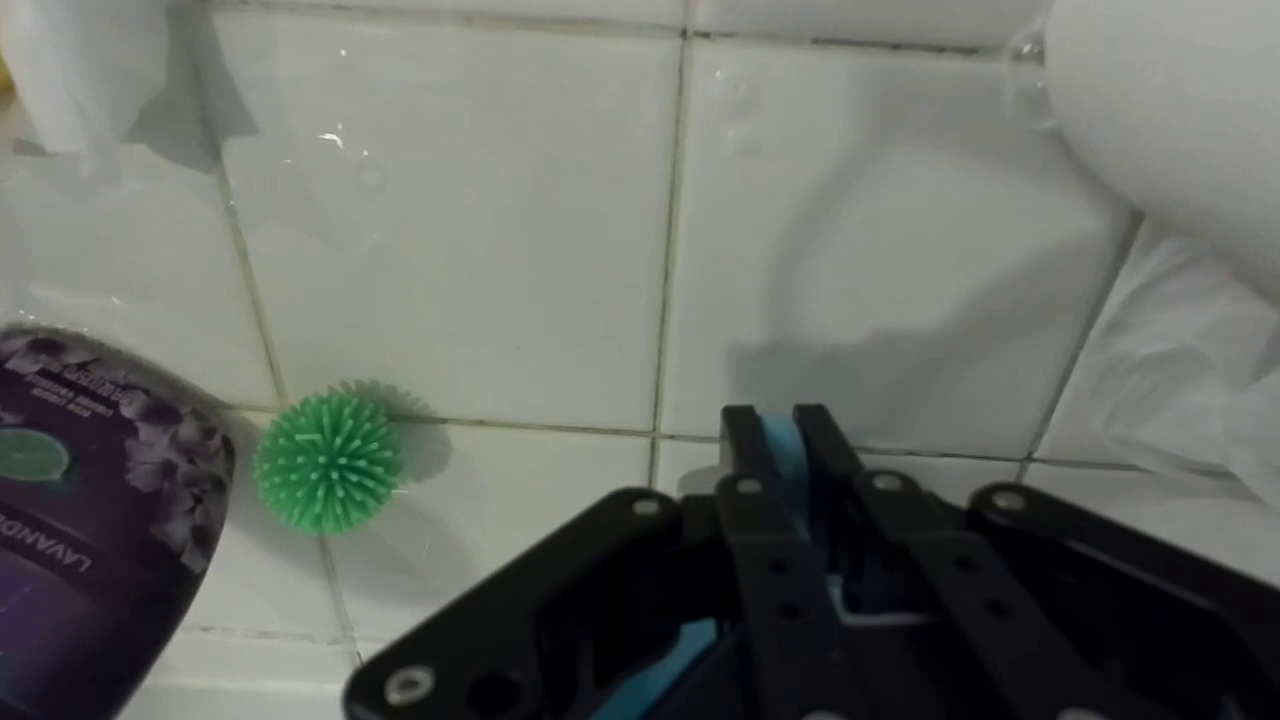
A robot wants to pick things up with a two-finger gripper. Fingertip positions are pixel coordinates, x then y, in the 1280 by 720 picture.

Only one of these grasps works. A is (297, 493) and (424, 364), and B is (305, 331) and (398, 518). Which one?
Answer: B

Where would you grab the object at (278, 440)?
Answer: [[252, 326], [434, 519]]

